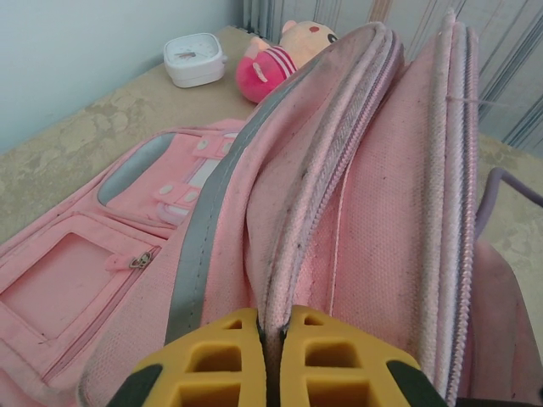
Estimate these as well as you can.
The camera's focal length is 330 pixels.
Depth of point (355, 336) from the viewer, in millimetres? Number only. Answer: 71
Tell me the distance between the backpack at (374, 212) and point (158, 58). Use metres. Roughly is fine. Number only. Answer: 0.65
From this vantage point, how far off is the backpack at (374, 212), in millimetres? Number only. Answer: 89
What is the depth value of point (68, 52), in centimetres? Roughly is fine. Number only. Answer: 48
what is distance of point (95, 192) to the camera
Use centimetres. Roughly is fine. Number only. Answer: 37
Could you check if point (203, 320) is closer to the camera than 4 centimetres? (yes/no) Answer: No.
